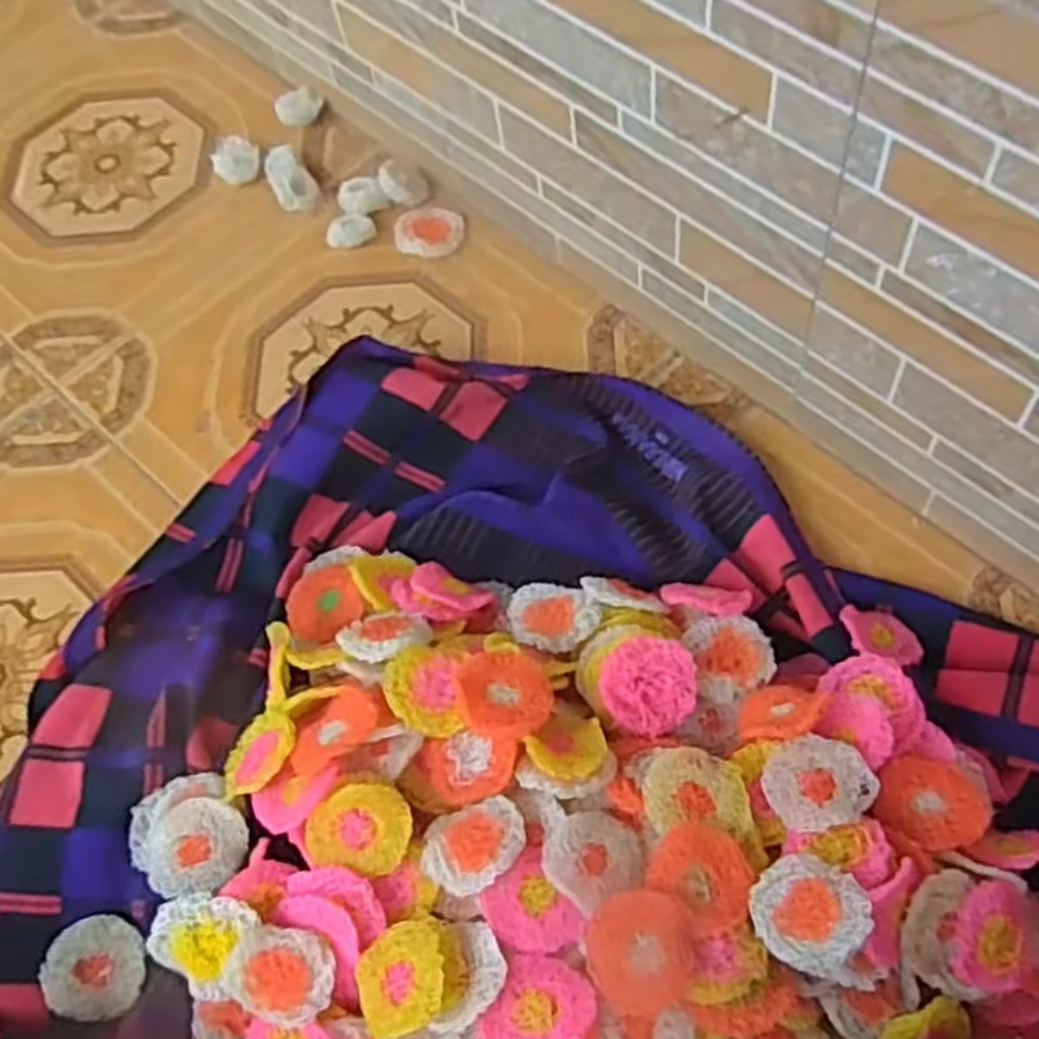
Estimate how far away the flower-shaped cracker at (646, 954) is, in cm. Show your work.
Opposite edges: (643, 887), (643, 1021)
Actual size ≈ 7.8 cm
Size in pixels = 1021 − 887 = 134 px
Focal length ≈ 990 px
Distance = focal length × actual size / size in pixels = 990 × 7.8 / 134 = 57.6 cm
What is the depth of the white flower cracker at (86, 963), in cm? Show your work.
Opposite edges: (93, 915), (93, 1024)
Actual size ≈ 7.3 cm
Size in pixels = 1024 − 915 = 109 px
Distance = focal length × actual size / size in pixels = 990 × 7.3 / 109 = 66.3 cm
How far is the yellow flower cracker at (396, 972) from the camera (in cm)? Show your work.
Opposite edges: (400, 921), (400, 1038)
Actual size ≈ 7.0 cm
Size in pixels = 1038 − 921 = 117 px
Distance = focal length × actual size / size in pixels = 990 × 7.0 / 117 = 59.2 cm
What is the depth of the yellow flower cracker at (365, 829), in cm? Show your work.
Opposite edges: (302, 830), (414, 830)
Actual size ≈ 7.0 cm
Size in pixels = 414 − 302 = 112 px
Distance = focal length × actual size / size in pixels = 990 × 7.0 / 112 = 61.9 cm
